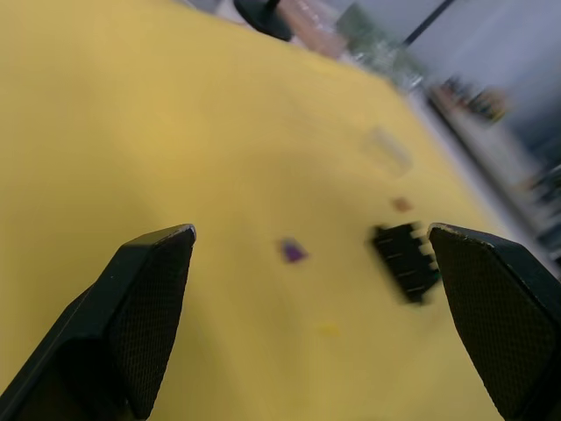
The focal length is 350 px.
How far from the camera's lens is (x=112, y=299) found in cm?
6.0

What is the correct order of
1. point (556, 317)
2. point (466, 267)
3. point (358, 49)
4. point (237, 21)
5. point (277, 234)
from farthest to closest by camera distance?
point (358, 49), point (237, 21), point (277, 234), point (466, 267), point (556, 317)

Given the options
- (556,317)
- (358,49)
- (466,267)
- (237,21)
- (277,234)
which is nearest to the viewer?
(556,317)

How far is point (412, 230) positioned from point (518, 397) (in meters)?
0.264

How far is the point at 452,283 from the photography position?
8.7cm

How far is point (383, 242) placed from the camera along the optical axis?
0.311 metres

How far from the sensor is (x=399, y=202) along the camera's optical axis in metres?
0.450

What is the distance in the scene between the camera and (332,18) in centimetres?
75.9

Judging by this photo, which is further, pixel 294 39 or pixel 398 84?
pixel 398 84

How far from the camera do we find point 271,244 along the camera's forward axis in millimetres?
244

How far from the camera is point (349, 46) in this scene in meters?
0.720

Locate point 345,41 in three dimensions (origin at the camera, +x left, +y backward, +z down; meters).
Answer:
(-0.140, -0.719, -0.336)

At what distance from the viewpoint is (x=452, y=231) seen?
0.090 metres

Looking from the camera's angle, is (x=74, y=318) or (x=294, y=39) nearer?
(x=74, y=318)

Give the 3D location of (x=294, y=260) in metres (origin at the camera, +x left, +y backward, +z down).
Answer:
(-0.011, -0.249, 0.041)

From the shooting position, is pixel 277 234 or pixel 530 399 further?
pixel 277 234

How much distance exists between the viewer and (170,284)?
82 millimetres

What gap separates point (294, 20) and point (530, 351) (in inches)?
26.33

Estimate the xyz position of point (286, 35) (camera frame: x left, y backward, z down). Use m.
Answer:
(-0.013, -0.563, -0.273)

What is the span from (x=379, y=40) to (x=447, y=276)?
2.535 feet

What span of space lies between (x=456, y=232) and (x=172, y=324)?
7.5cm
